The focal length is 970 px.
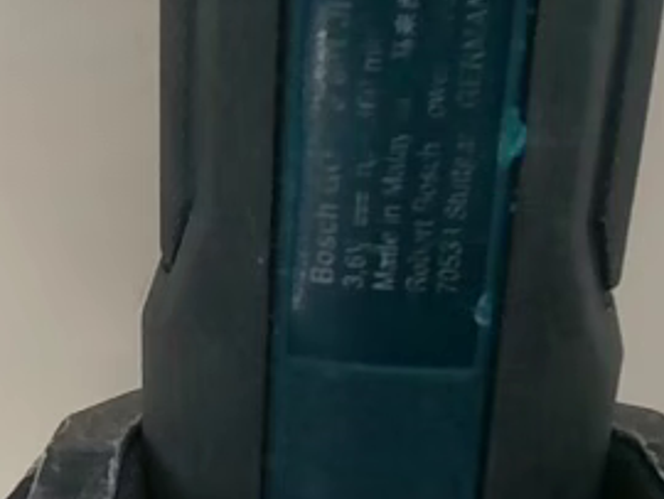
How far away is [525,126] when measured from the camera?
6.3cm

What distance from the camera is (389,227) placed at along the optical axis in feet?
0.204

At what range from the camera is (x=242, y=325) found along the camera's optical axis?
0.066 metres

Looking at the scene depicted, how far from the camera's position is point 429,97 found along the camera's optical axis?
2.40 inches

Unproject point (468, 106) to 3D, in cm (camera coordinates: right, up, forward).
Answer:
(0.8, 0.9, 6.1)

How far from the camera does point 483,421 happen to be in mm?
66

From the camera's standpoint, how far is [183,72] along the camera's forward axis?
6.6 centimetres

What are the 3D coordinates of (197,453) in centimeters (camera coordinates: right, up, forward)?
(-1.0, -1.5, 7.0)

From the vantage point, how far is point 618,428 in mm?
84

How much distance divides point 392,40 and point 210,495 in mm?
35

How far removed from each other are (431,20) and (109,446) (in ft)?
0.136

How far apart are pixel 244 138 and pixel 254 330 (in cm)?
1.3

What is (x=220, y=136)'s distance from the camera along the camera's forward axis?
64 millimetres

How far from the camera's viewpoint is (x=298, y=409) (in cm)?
6.6

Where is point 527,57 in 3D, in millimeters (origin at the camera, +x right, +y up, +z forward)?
(12, 12, 62)
